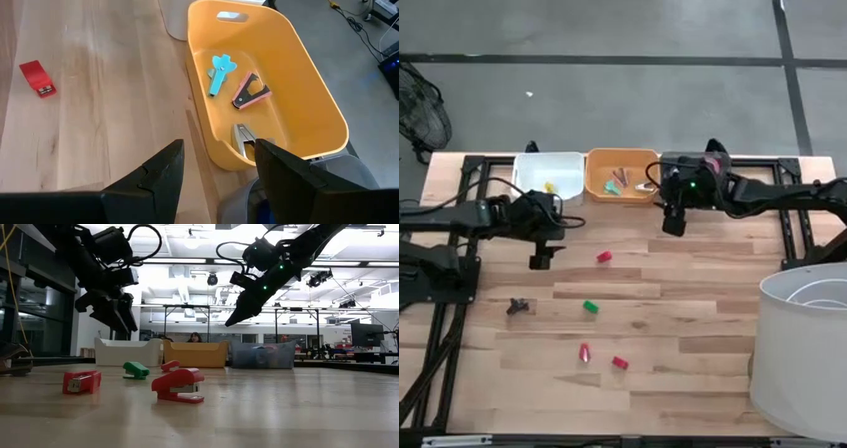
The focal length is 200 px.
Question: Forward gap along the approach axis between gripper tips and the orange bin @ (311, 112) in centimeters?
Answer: approximately 13.0 cm

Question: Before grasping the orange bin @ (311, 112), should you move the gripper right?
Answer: yes

